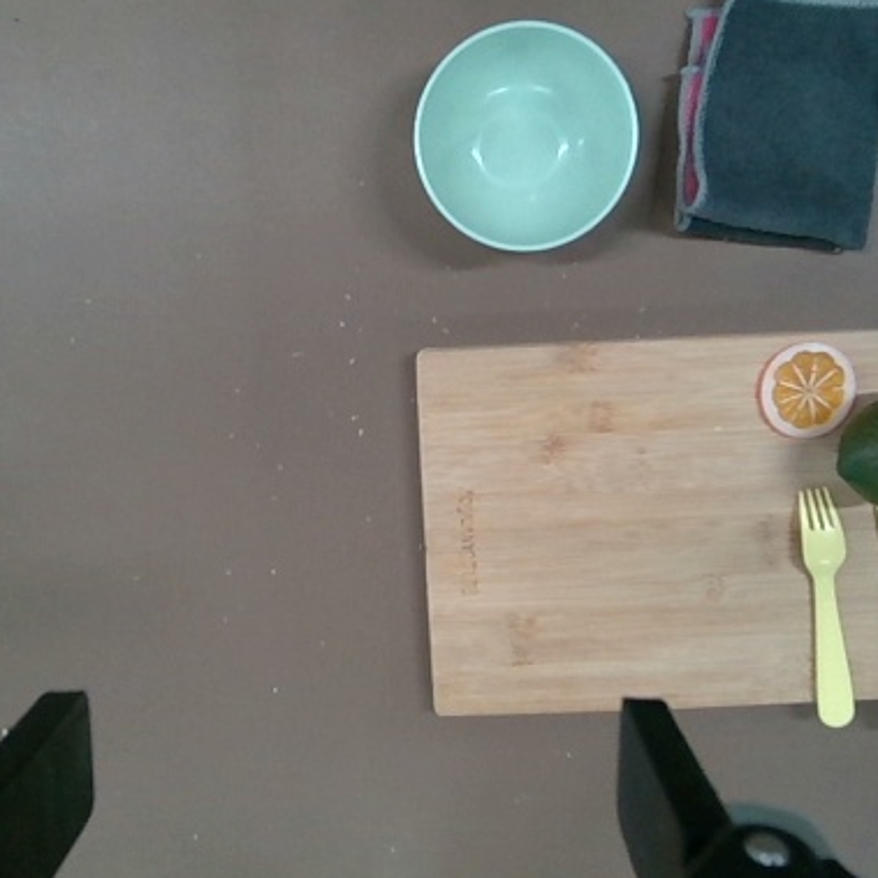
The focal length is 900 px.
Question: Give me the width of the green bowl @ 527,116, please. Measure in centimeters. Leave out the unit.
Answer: 11.9

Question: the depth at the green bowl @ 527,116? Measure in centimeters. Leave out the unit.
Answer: 51.4

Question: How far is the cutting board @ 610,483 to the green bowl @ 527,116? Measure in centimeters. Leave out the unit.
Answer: 22.4

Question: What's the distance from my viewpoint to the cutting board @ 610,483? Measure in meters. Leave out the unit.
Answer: 0.551

